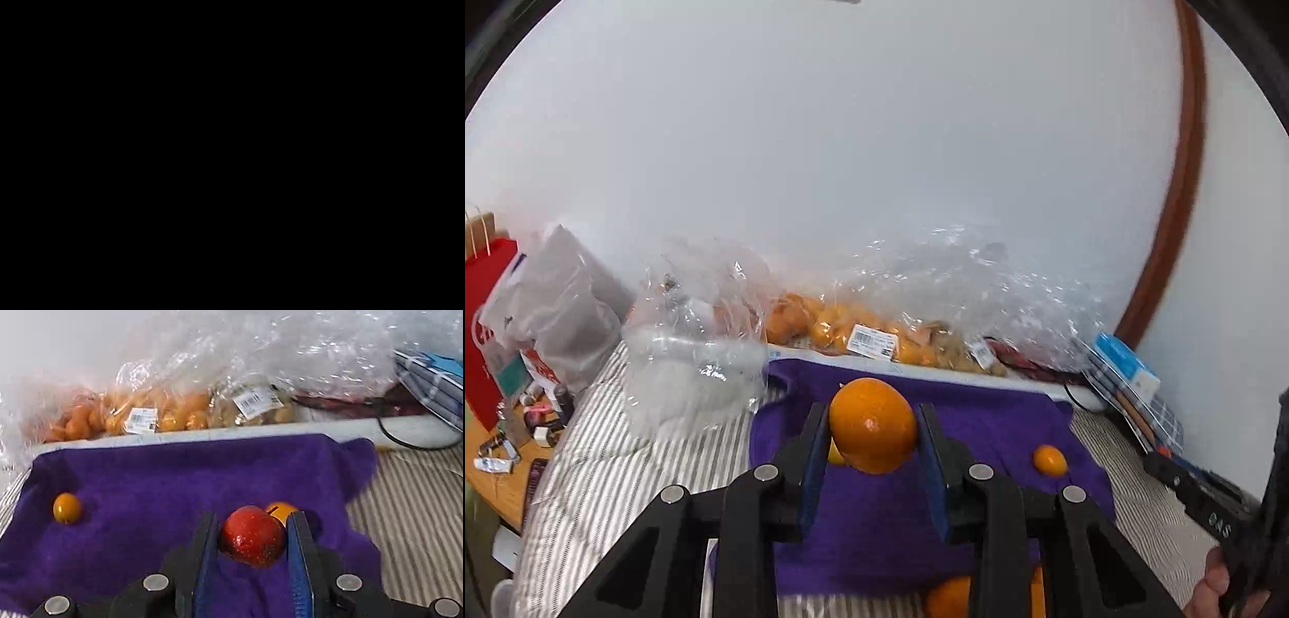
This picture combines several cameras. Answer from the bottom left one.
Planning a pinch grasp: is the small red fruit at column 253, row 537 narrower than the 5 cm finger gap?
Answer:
Yes.
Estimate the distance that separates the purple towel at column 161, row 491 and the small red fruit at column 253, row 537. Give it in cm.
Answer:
They're about 24.4 cm apart.
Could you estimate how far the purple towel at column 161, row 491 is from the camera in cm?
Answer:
33.2 cm or so.
